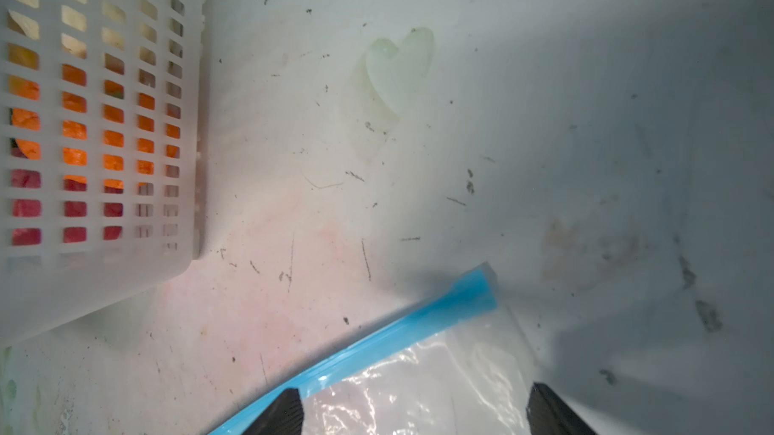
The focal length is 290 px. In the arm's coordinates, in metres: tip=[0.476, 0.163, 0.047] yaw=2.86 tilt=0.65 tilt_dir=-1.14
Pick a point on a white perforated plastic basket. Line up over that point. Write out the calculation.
White perforated plastic basket: at (99, 35)
Going straight down, the gripper lands at: (438, 366)
Error right in the image ≈ -0.147 m
Error up in the image ≈ 0.140 m
Image right, in the arm's axes = (cos(yaw), sin(yaw)) = (cos(2.86), sin(2.86)) = (-0.961, 0.278)
Image up, in the arm's axes = (-sin(yaw), cos(yaw)) = (-0.278, -0.961)
Move = error right · image right + error up · image up = -0.147 · (-0.961, 0.278) + 0.140 · (-0.278, -0.961) = (0.102, -0.175) m
Target = tip + move = (0.476, 0.163) + (0.102, -0.175) = (0.578, -0.012) m
Distance to move = √(0.102² + (-0.175)²) = 0.203 m
Lined up before the move (within 0.02 m)? 0.203 ≥ 0.02, so no
